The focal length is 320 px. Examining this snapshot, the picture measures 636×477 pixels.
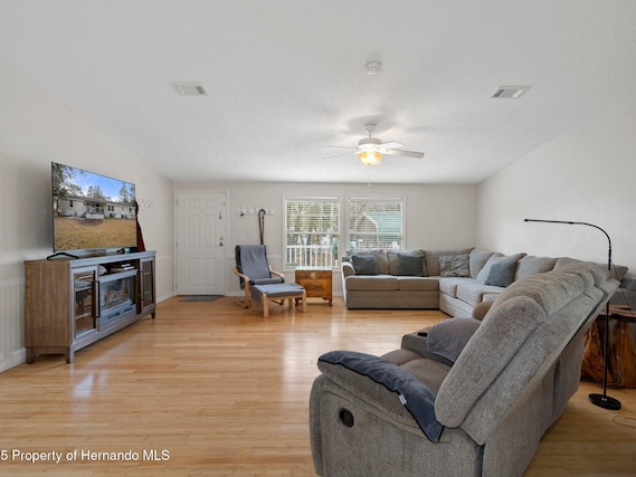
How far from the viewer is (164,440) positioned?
1.79m

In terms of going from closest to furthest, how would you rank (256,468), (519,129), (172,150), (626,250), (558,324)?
(558,324), (256,468), (626,250), (519,129), (172,150)

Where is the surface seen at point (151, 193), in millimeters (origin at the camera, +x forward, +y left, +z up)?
(5386, 2784, 746)

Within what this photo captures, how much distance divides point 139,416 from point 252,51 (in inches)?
102

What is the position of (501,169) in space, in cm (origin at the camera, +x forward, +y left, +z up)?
(536, -313, 118)

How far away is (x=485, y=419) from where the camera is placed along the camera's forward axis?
1.01m

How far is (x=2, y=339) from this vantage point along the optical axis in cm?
269

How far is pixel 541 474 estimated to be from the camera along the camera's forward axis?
1519 mm

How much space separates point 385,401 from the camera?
116 cm

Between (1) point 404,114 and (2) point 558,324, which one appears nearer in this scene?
(2) point 558,324

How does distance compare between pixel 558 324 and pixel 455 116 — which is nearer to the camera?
pixel 558 324

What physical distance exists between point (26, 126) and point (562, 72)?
4.62 m

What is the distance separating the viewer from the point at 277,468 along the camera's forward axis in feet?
5.15

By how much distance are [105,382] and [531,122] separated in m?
4.80

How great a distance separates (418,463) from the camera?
3.79 feet

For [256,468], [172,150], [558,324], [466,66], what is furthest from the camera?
[172,150]

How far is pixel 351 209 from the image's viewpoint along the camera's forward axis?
6.49 metres

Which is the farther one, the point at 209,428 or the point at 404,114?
the point at 404,114

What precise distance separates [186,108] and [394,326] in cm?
349

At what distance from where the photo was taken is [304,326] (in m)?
4.11

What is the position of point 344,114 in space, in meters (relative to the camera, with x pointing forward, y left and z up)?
(3.31, -0.28, 1.29)

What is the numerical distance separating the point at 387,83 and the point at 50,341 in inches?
146

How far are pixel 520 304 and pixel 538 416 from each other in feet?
3.40
